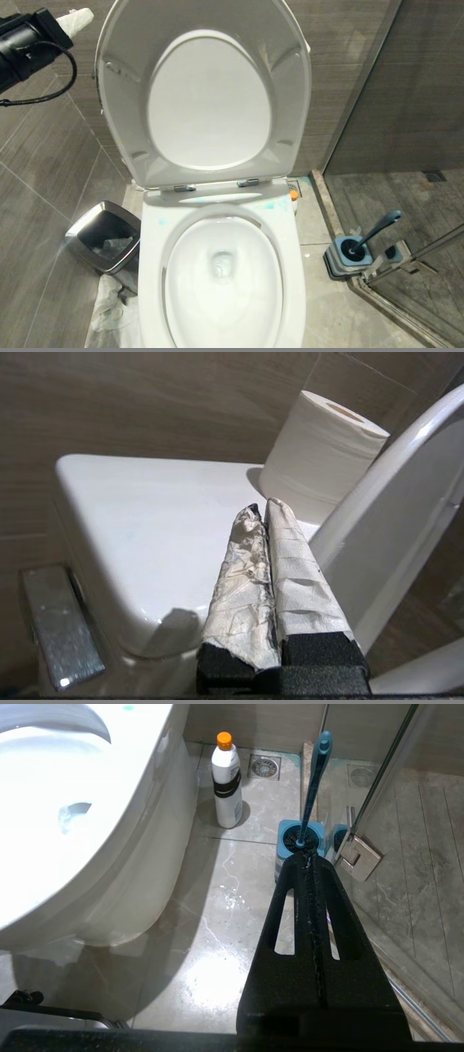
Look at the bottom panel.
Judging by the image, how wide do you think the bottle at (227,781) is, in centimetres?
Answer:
7.0 cm
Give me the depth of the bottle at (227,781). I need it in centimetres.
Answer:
71.4 cm
